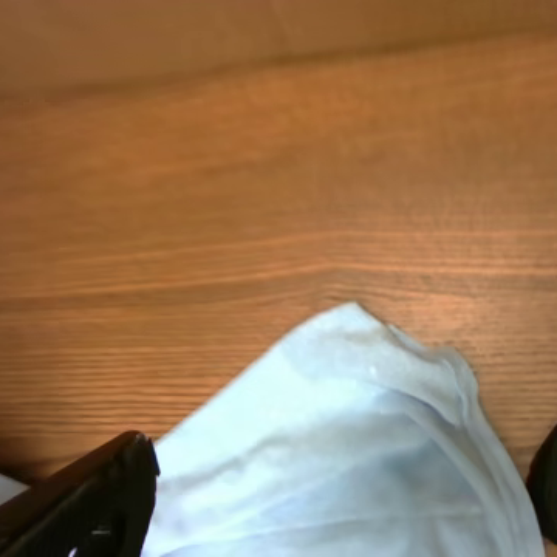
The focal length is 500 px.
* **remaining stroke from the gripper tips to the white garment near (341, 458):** 15 centimetres.
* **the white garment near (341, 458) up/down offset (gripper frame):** Down 14 centimetres.
